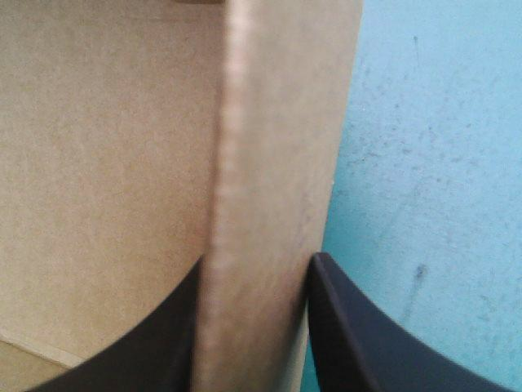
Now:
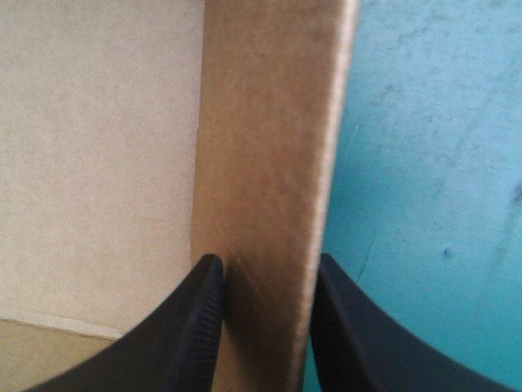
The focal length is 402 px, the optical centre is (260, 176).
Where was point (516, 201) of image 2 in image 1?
[418, 277]
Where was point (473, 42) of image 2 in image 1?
[392, 172]
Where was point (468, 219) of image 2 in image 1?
[386, 285]
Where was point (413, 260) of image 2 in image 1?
hidden
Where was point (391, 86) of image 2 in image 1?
[342, 191]
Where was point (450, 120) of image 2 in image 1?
[377, 218]
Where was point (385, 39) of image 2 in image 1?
[340, 163]
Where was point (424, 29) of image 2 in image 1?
[363, 161]
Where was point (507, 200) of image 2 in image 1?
[412, 275]
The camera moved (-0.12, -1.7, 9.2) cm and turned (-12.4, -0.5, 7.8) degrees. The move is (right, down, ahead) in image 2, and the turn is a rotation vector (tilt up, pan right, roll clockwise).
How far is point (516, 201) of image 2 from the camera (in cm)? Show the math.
Same point in image 1: (418, 277)
Lens distortion: small
Corrected for the turn = (418, 277) rotated by (12.4, 0.5, -7.8) degrees = (424, 166)
Disparity in x = 424 - 516 = -92 px
Pixels from centre = 424 - 260 = 164 px
Depth = (focal length * move right - pixels from centre * move ahead) / disparity = (402 * (-0.12) - 164 * 9.2) / (-92) = (-48.24 - 1508.8) / (-92) = -1557.04 / (-92) = 16.9 cm
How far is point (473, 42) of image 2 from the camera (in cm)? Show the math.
Same point in image 1: (392, 172)
Lens distortion: small
Corrected for the turn = (392, 172) rotated by (12.4, 0.5, -7.8) degrees = (392, 64)
Disparity in x = 392 - 473 = -81 px
Pixels from centre = 392 - 260 = 132 px
Depth = (focal length * move right - pixels from centre * move ahead) / disparity = (402 * (-0.12) - 132 * 9.2) / (-81) = (-48.24 - 1214.4) / (-81) = -1262.64 / (-81) = 15.6 cm
